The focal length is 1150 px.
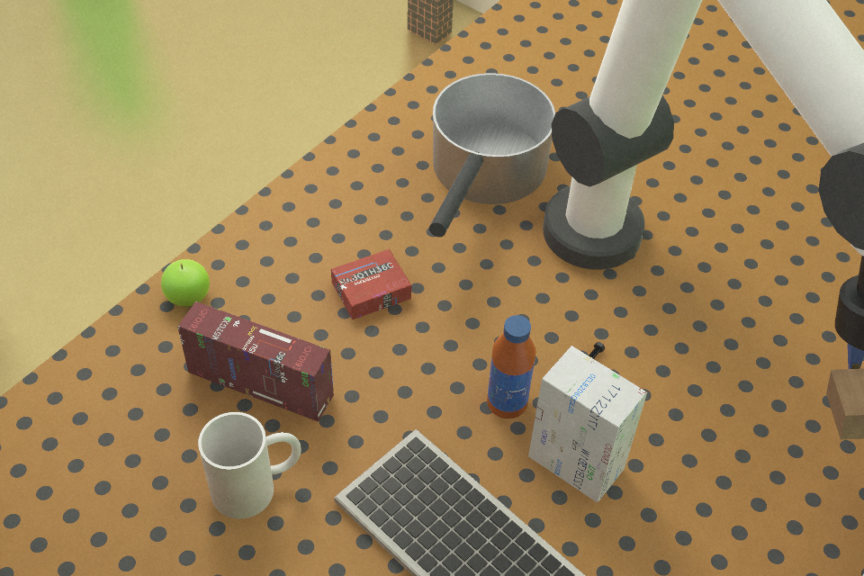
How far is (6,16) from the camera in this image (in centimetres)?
304.1

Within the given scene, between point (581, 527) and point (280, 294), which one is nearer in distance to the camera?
point (581, 527)

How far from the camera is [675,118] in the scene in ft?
5.684

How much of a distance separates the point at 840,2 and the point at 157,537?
4.607 feet

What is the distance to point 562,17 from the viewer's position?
74.04 inches

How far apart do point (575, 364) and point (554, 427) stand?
0.081 meters

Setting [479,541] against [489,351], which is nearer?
[479,541]

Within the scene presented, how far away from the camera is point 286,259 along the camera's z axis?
1.535m

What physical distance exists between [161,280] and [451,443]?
425 millimetres

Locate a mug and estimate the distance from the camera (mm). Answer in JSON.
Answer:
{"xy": [236, 448], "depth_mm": 1304}

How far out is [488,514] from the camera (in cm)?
128.4

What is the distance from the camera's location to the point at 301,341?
1333mm

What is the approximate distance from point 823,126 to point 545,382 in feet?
1.252

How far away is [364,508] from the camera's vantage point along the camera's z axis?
1284 millimetres

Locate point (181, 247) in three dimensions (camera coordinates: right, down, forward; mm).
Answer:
(-555, -91, 2546)

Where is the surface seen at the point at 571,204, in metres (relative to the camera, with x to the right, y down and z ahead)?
(0.184, -0.110, 1.513)

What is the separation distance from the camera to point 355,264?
4.906ft

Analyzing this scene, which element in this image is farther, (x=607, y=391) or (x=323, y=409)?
(x=323, y=409)

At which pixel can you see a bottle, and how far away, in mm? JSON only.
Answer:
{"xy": [511, 369], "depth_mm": 1306}
